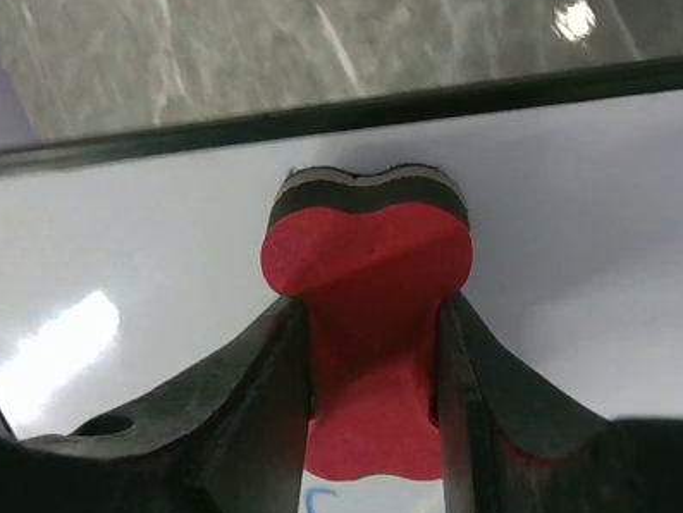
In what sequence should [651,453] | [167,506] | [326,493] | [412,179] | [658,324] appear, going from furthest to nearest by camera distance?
[326,493] > [658,324] > [412,179] > [167,506] > [651,453]

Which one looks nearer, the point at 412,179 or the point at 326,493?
the point at 412,179

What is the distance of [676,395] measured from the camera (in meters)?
0.156

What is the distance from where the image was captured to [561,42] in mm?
182

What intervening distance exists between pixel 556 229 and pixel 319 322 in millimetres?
54

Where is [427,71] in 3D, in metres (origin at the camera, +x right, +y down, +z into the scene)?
(0.029, -0.063, 0.226)

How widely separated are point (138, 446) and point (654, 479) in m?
0.048

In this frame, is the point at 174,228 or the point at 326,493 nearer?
the point at 174,228

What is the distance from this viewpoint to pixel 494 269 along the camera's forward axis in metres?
0.147

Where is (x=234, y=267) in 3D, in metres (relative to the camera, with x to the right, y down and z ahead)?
(-0.023, 0.002, 0.152)

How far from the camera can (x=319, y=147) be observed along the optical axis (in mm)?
135

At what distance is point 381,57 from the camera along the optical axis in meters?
0.241

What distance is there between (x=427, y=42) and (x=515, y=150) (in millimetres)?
103

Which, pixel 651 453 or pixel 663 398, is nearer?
pixel 651 453

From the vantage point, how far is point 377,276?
0.412 feet

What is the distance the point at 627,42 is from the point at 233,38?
0.194 metres

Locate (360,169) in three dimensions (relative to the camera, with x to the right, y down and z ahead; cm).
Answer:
(0.4, -1.8, 13.7)

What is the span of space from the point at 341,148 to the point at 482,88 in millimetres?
30

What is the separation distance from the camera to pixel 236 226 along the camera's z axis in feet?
0.481

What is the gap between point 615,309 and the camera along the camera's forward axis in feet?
0.486

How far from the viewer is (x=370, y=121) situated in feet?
0.434

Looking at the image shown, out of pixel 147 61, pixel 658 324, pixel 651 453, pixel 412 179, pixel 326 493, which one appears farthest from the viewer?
pixel 147 61

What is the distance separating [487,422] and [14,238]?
12.2 cm
